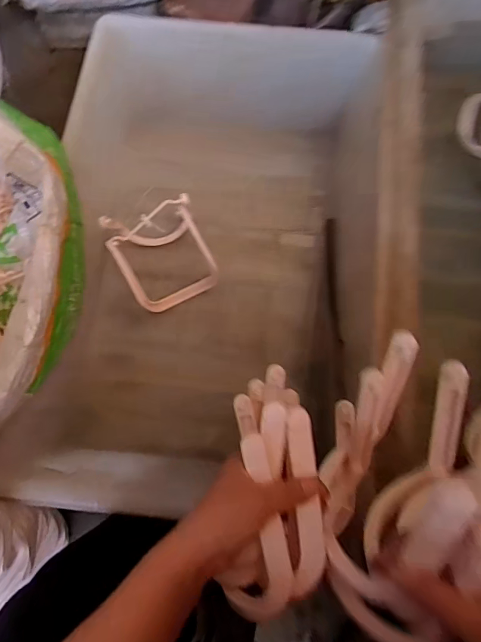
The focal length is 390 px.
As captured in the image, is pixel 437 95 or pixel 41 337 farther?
pixel 437 95

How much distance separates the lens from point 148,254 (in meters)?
0.873

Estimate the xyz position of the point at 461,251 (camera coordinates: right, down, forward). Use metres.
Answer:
(0.680, -0.222, 1.239)

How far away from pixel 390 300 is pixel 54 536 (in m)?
0.680

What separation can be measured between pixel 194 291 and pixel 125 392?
270mm

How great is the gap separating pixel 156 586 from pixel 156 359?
585 mm

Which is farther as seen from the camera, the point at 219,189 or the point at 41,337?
the point at 219,189

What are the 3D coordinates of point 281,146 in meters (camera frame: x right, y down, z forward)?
(0.094, -0.407, 0.884)

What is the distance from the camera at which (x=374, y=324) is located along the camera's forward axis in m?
0.624

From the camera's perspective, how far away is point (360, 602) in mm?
373

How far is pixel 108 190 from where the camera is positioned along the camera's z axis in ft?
2.728

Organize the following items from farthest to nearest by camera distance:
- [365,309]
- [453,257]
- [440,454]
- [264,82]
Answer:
[453,257], [264,82], [365,309], [440,454]

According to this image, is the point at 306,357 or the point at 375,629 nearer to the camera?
the point at 375,629

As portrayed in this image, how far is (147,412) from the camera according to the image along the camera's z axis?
0.876 meters

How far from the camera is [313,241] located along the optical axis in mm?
851

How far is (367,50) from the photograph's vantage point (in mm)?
777

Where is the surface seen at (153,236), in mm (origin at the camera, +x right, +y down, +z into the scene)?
(-192, -188, 842)

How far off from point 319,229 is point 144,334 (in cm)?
45.7

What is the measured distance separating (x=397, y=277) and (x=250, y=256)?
34.8 centimetres

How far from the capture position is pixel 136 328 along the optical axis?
0.864 metres

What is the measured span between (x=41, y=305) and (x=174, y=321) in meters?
0.433

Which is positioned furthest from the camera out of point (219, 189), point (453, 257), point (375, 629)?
point (453, 257)

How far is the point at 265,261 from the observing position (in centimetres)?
88.1
